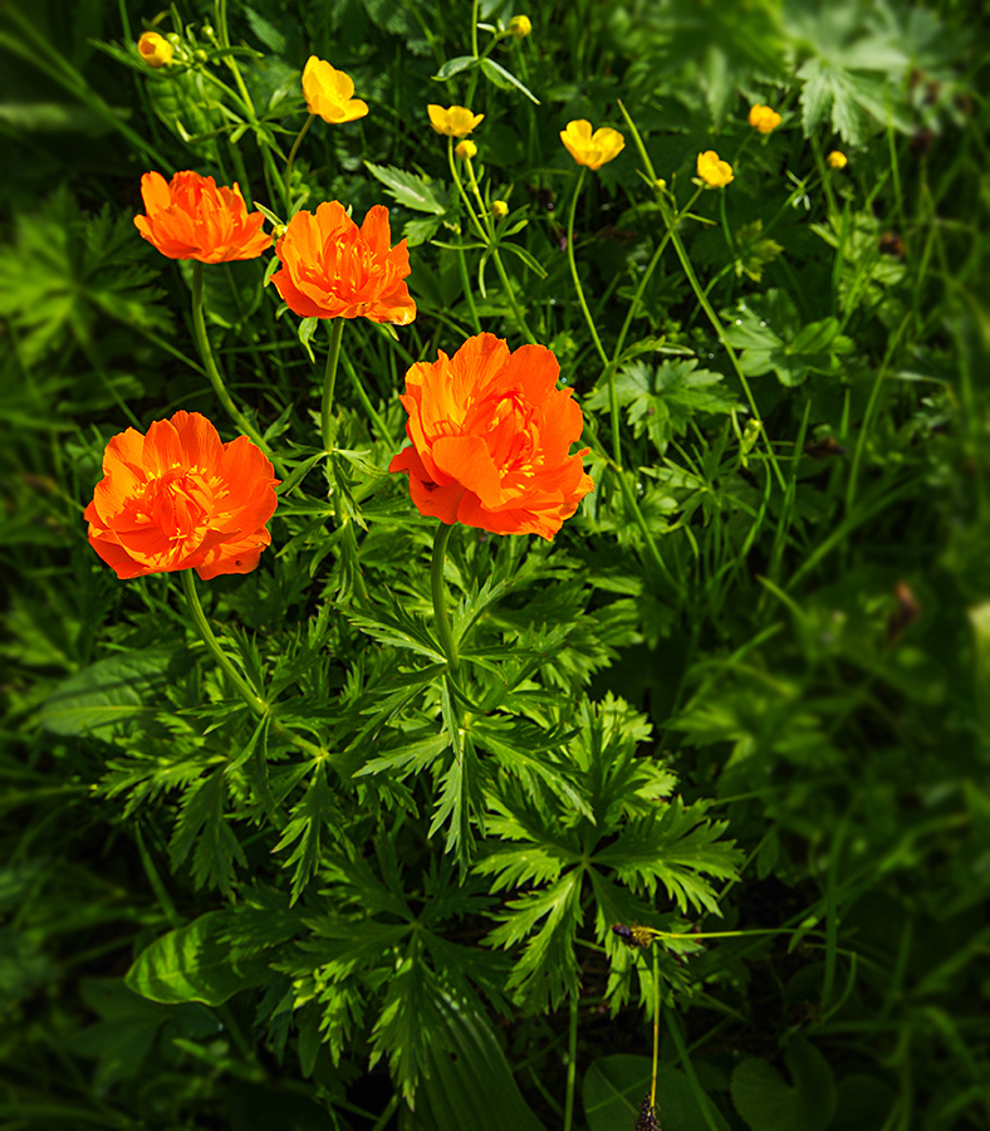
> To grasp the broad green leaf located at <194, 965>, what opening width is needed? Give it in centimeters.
Approximately 2.4 centimetres.
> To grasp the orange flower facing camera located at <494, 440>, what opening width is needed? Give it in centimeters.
Approximately 5.1 centimetres.
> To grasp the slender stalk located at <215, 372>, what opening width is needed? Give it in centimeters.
Approximately 0.3 centimetres.
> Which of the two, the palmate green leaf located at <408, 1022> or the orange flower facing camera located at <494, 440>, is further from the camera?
The palmate green leaf.
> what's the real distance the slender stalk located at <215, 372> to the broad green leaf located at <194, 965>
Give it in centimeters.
Approximately 18.6 centimetres.
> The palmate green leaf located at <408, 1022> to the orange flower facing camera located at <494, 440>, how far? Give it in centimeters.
Approximately 18.2 centimetres.
